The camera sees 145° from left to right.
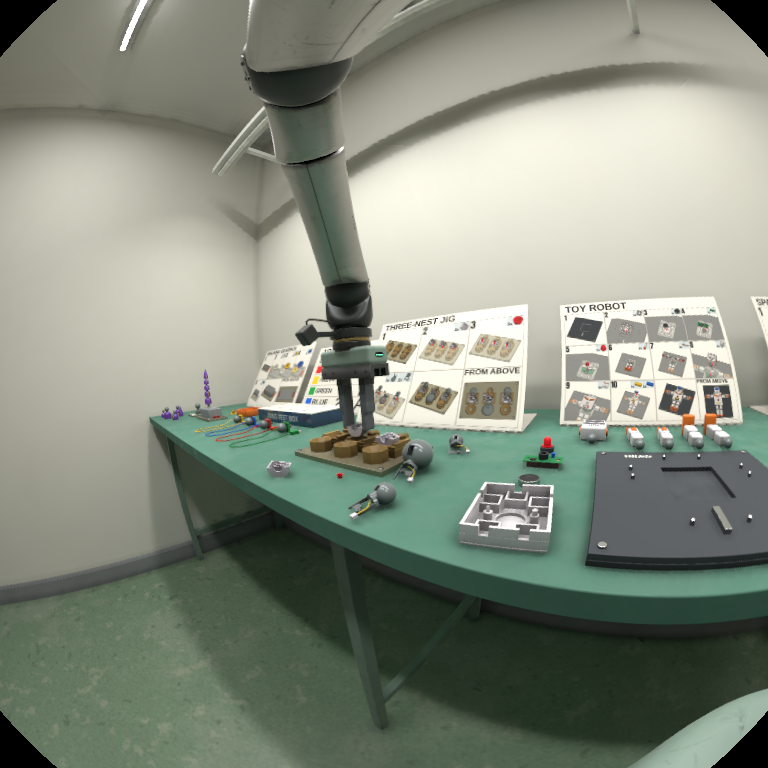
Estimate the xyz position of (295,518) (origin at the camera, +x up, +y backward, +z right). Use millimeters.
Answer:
(-156, -318, -102)

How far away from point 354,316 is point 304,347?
0.850 m

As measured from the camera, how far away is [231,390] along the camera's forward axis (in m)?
1.545

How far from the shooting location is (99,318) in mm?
958

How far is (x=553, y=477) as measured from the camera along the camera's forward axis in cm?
31.4

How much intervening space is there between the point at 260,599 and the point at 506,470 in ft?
4.090

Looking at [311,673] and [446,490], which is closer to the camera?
[446,490]

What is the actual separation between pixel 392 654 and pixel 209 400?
1.301 meters

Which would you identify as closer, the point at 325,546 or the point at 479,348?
the point at 479,348

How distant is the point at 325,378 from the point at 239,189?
1774 millimetres

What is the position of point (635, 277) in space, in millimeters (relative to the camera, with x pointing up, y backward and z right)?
(271, -554, 641)

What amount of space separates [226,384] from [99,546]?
115.5 cm

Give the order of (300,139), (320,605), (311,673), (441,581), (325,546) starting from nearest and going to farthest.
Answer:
(441,581) < (300,139) < (311,673) < (320,605) < (325,546)

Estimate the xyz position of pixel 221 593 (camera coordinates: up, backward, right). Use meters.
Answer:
(-0.943, -1.003, -0.732)

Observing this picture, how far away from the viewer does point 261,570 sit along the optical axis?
122.0 cm

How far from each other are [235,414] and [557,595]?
120.6 centimetres

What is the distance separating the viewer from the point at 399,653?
28.89 inches

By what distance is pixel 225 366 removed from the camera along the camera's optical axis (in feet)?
4.978

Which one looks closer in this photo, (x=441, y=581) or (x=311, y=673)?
(x=441, y=581)

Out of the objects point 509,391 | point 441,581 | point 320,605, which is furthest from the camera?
point 320,605

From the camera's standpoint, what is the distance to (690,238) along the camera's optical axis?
42.5 centimetres

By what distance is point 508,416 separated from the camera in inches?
21.92

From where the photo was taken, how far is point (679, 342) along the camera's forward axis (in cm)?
42.0
